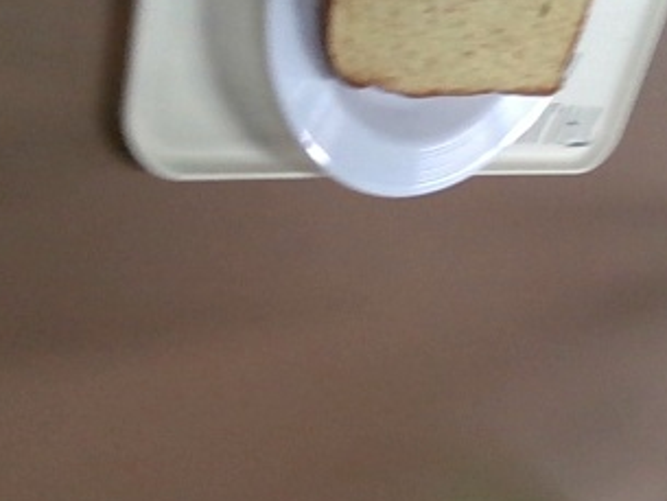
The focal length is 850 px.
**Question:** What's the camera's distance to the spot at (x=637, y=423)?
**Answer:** ~89.4 cm.

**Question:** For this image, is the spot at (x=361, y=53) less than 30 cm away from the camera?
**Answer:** Nope.

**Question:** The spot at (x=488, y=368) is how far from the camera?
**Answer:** ~68.3 cm.

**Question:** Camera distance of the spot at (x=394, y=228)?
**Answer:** ~55.0 cm.

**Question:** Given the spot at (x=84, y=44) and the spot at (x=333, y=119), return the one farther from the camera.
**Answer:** The spot at (x=333, y=119).

